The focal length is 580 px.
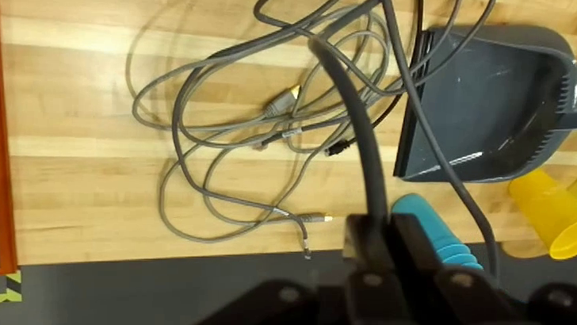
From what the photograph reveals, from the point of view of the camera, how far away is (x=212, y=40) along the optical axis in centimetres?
58.5

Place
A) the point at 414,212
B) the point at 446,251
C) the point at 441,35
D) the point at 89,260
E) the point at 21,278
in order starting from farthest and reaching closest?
the point at 21,278
the point at 414,212
the point at 446,251
the point at 89,260
the point at 441,35

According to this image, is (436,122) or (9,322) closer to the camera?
(436,122)

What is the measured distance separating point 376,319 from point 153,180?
0.589m

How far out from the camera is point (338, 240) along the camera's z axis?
2.771ft

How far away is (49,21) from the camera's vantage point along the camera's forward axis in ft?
1.720

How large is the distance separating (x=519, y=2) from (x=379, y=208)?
60.1cm

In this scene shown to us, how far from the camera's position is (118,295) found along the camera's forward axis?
2165mm

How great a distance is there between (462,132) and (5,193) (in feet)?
1.831

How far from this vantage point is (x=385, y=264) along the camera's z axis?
0.135 metres

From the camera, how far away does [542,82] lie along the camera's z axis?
0.734m

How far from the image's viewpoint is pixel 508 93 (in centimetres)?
75.9

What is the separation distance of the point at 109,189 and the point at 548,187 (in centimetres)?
62.7

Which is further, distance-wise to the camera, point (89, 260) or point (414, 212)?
point (414, 212)

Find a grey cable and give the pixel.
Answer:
(363, 130)

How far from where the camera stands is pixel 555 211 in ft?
2.745

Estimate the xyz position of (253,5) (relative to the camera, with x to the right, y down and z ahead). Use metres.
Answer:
(-0.035, -0.154, 0.578)

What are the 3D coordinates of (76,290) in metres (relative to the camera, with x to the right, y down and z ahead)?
(-0.770, 0.466, 2.083)
